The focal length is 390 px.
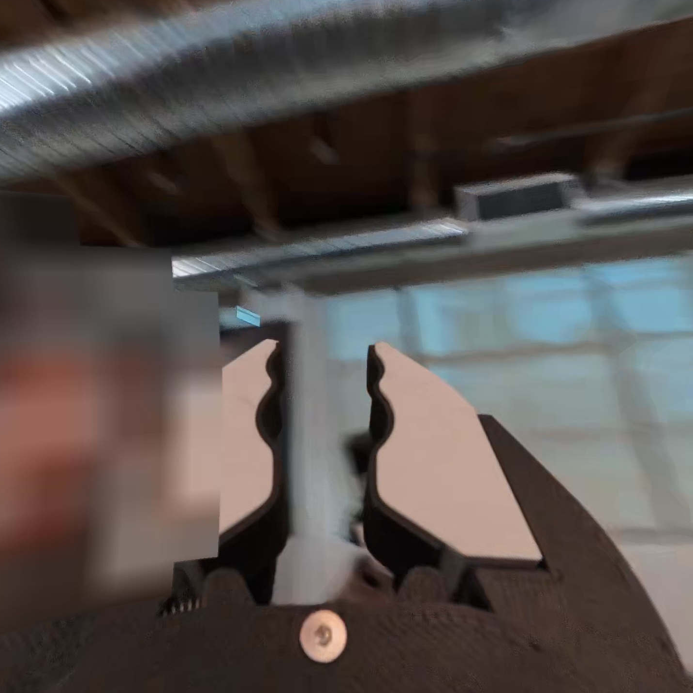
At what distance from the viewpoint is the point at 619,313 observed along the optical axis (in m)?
3.22

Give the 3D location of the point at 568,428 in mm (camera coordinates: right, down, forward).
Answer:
(1635, 624, 2955)

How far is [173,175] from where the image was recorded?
3.04 metres

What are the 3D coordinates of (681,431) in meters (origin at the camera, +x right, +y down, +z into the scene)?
(2.335, 0.615, 2.829)

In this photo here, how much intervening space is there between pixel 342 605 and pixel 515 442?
5.2 cm

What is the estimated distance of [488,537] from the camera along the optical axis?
0.07 meters

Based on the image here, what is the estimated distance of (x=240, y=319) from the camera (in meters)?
3.52

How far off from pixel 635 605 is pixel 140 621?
0.07m

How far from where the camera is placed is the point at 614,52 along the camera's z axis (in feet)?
8.11

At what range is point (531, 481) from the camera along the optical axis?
0.254 feet

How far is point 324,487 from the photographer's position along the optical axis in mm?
3016

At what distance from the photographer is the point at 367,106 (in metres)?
2.67

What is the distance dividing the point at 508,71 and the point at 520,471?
123.17 inches

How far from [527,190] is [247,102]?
181.6cm

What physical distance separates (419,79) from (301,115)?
3.842ft

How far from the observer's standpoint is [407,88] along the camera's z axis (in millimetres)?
2567

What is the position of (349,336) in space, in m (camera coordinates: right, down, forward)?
(0.008, -0.073, 3.529)
